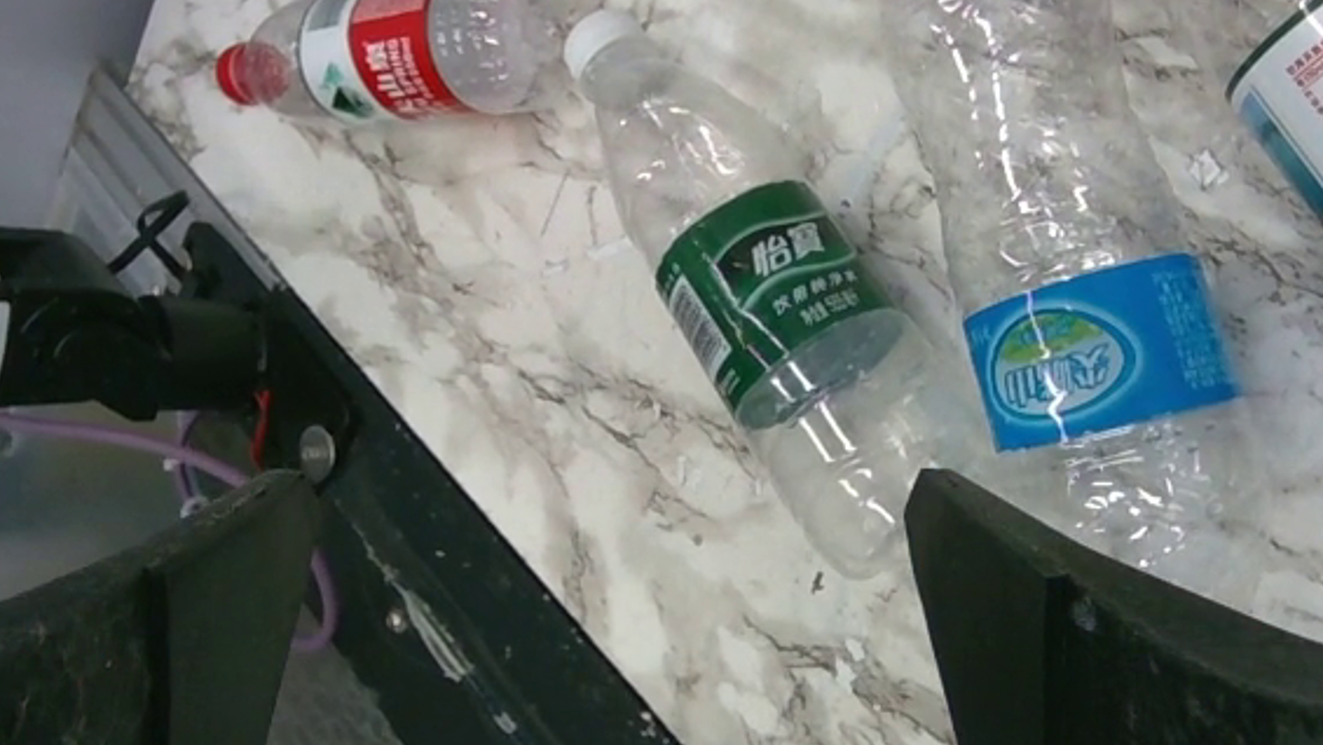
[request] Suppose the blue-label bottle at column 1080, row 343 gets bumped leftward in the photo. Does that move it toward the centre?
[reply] yes
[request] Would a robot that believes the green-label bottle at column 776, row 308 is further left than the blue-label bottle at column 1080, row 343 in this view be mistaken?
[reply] no
